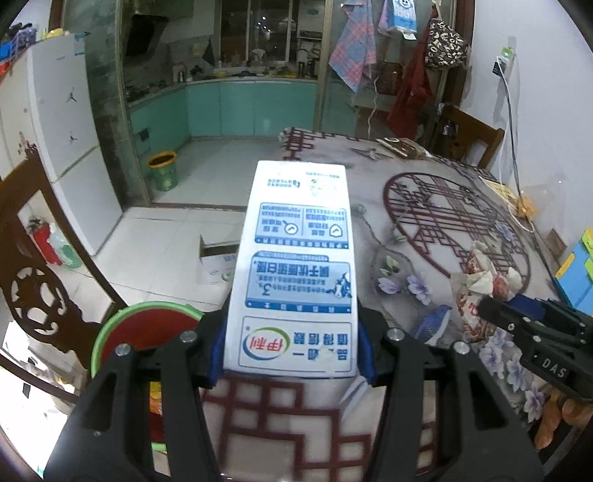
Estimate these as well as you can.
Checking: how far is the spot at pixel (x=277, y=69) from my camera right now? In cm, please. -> ~218.4 cm
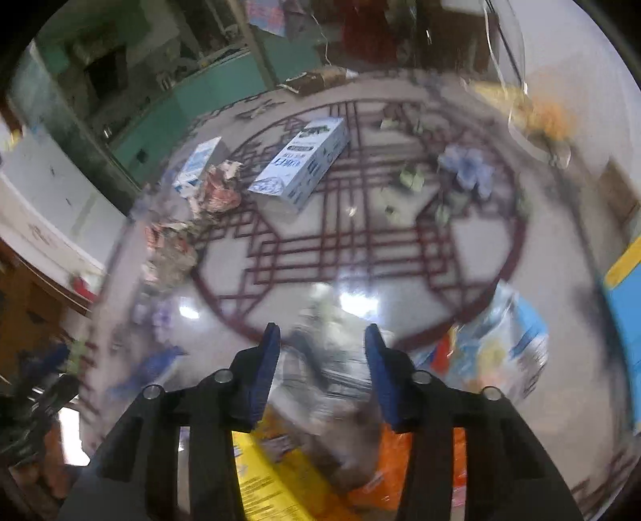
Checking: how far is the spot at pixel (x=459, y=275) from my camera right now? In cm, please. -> ~18.4 cm
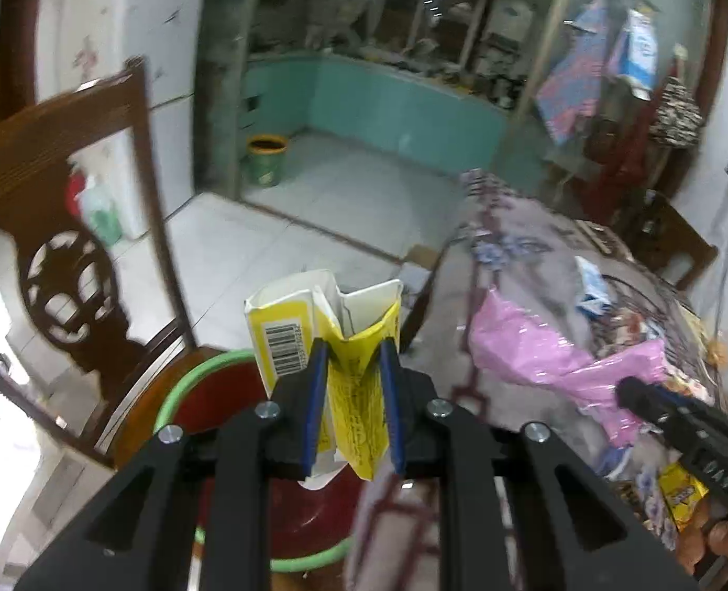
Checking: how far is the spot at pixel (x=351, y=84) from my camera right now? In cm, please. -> ~225.5 cm
